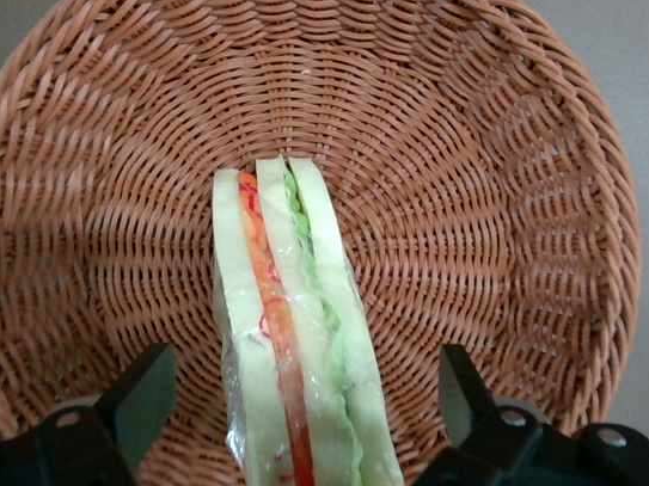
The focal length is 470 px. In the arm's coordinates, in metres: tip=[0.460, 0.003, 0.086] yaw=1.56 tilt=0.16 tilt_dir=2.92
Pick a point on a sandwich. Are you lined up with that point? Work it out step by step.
Sandwich: pixel (294, 331)
Spot straight below the gripper: (310, 354)
Error right in the picture ≈ -0.005 m
Error up in the picture ≈ 0.009 m
Picture right, in the arm's axes = (cos(yaw), sin(yaw)) = (cos(1.56), sin(1.56)) = (0.011, 1.000)
Picture up, in the arm's axes = (-sin(yaw), cos(yaw)) = (-1.000, 0.011)
Move = error right * picture right + error up * picture up = -0.005 * (0.011, 1.000) + 0.009 * (-1.000, 0.011) = (-0.009, -0.005) m
New position = tip + move = (0.460, 0.003) + (-0.009, -0.005) = (0.451, -0.002) m
Distance to move = sqrt((-0.009)^2 + (-0.005)^2) = 0.010 m
Lined up (within 0.02 m)? 0.010 < 0.02, so yes
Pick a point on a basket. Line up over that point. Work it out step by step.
Basket: pixel (497, 151)
Spot straight below the gripper: (310, 354)
Error right in the picture ≈ 0.091 m
Error up in the picture ≈ 0.078 m
Picture right, in the arm's axes = (cos(yaw), sin(yaw)) = (cos(1.56), sin(1.56)) = (0.011, 1.000)
Picture up, in the arm's axes = (-sin(yaw), cos(yaw)) = (-1.000, 0.011)
Move = error right * picture right + error up * picture up = 0.091 * (0.011, 1.000) + 0.078 * (-1.000, 0.011) = (-0.077, 0.092) m
New position = tip + move = (0.460, 0.003) + (-0.077, 0.092) = (0.383, 0.095) m
Distance to move = sqrt((-0.077)^2 + 0.092^2) = 0.120 m
Lined up already (within 0.02 m)? 0.120 >= 0.02, so no
